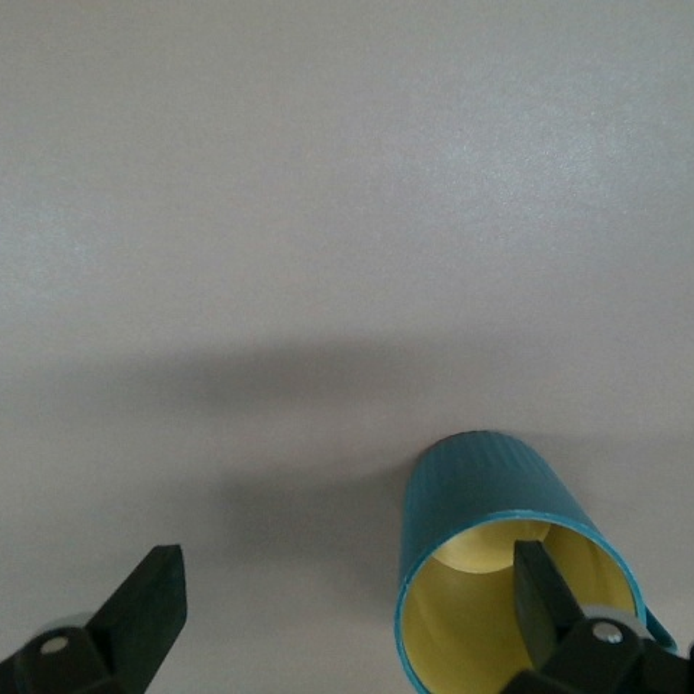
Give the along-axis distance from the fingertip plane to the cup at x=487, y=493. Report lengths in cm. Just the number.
2.7
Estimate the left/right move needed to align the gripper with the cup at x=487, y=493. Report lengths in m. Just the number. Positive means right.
0.045
